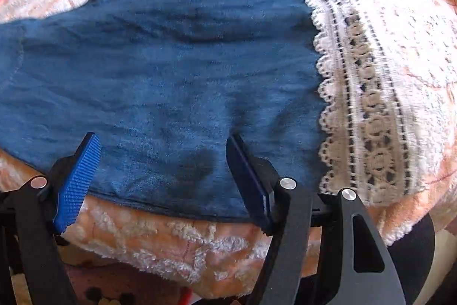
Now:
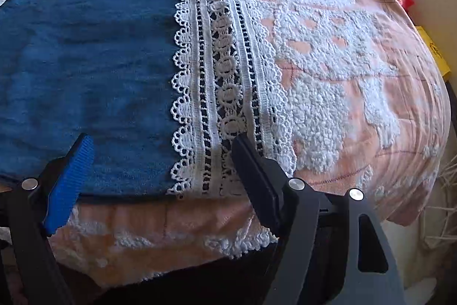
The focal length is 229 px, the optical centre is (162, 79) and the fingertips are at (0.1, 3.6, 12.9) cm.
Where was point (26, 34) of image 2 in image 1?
[130, 31]
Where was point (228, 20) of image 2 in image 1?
[361, 28]
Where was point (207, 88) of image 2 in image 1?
[352, 94]
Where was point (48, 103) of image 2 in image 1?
[179, 111]
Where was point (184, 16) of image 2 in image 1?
[321, 19]
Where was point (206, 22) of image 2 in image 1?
[342, 28]
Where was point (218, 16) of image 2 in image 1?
[352, 23]
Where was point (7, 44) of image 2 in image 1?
[104, 42]
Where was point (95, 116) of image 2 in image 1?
[242, 129]
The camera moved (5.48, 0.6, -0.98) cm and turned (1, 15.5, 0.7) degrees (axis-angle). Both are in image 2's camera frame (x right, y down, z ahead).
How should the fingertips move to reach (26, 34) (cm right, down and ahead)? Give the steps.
In image 1: (130, 31)
Lens distortion: too large to triangulate
Depth by eye ≈ 19.7 cm
Right of the camera ≈ -13.7 cm
Down from the camera ≈ -4.5 cm
Offset = (right, down, depth) − fingertips = (-13.7, -4.5, 19.7) − (0.1, 3.6, 12.9) = (-13.8, -8.1, 6.8) cm
Would the fingertips close on that exact spot? no
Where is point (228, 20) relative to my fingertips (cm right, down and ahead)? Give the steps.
In image 1: (361, 28)
Lens distortion: too large to triangulate
Depth by eye ≈ 15.5 cm
Right of the camera ≈ 4.7 cm
Down from the camera ≈ -4.2 cm
Offset = (right, down, depth) − fingertips = (4.7, -4.2, 15.5) − (0.1, 3.6, 12.9) = (4.6, -7.8, 2.6) cm
Would the fingertips close on that exact spot? no
